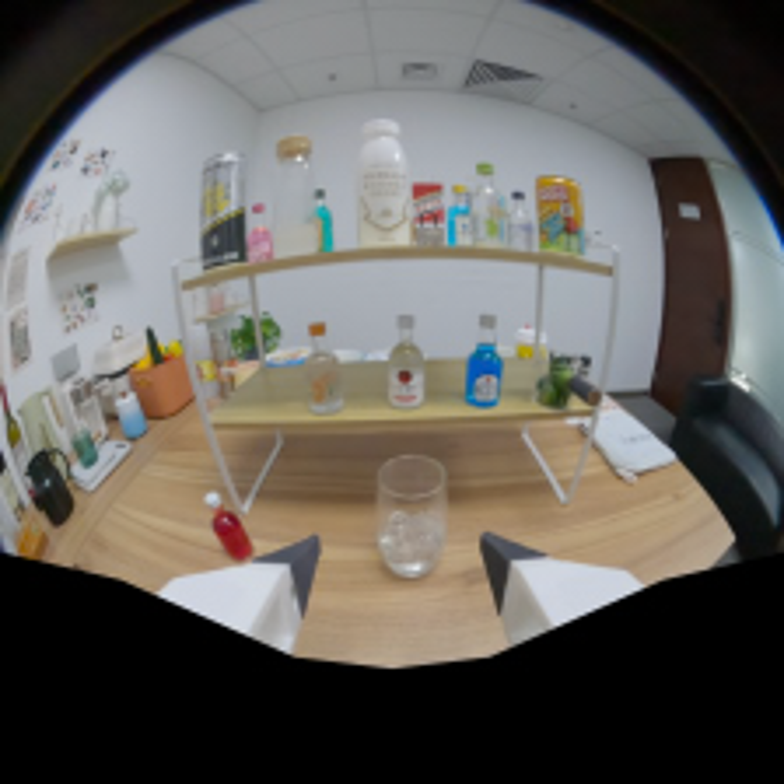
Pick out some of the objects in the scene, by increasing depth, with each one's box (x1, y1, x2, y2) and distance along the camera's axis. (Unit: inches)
yellow beverage can: [536, 175, 584, 256]; 8.9 in
black beverage can: [200, 150, 245, 270]; 9.5 in
clear liquor bottle: [472, 164, 504, 248]; 9.6 in
white bottle: [357, 119, 413, 248]; 9.6 in
glass bottle with cork: [273, 136, 318, 259]; 10.1 in
small red bottle: [203, 494, 252, 560]; 11.4 in
clear liquor bottle: [304, 322, 343, 413]; 12.1 in
clear liquor bottle: [388, 315, 424, 410]; 12.2 in
blue liquor bottle: [466, 315, 504, 406]; 12.3 in
clear drinking glass: [378, 455, 448, 578]; 12.3 in
white bottle: [508, 192, 532, 252]; 13.1 in
two-tier shelf rack: [172, 238, 620, 511]; 15.0 in
orange leather basket: [130, 357, 192, 420]; 25.1 in

